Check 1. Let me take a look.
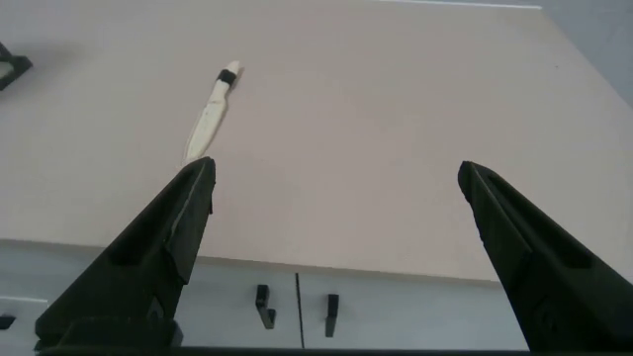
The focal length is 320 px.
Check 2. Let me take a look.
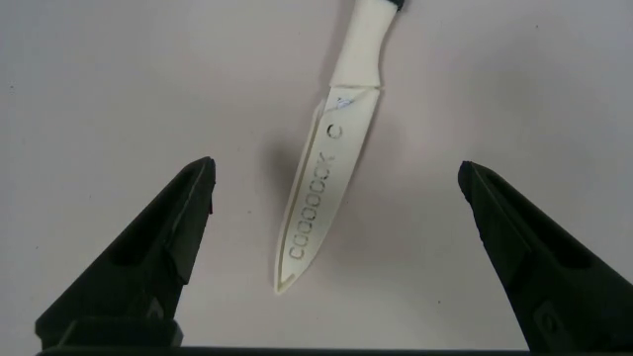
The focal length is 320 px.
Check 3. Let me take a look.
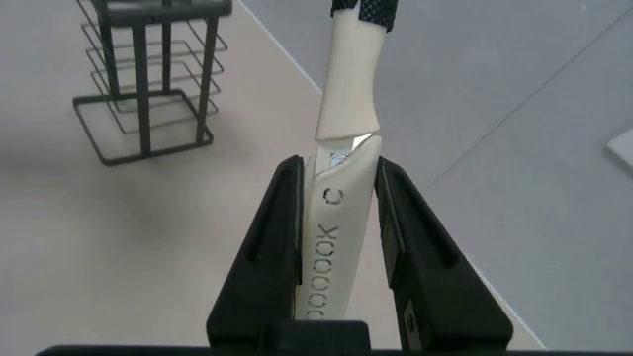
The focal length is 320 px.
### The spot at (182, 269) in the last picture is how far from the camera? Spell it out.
Thirty-five centimetres.

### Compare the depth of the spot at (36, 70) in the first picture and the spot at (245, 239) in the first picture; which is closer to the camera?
The spot at (245, 239) in the first picture.

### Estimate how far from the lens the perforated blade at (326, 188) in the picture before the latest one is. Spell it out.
Fifteen centimetres.

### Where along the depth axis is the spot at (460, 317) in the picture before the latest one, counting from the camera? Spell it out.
Sixteen centimetres.

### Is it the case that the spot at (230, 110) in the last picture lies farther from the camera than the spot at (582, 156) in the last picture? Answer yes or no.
Yes.

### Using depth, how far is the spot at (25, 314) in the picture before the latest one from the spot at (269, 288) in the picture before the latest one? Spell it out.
Thirteen centimetres.

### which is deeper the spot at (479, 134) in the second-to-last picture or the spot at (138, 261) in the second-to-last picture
The spot at (479, 134) in the second-to-last picture.

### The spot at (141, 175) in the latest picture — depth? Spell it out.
Forty centimetres.

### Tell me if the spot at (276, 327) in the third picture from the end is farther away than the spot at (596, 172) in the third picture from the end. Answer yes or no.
Yes.

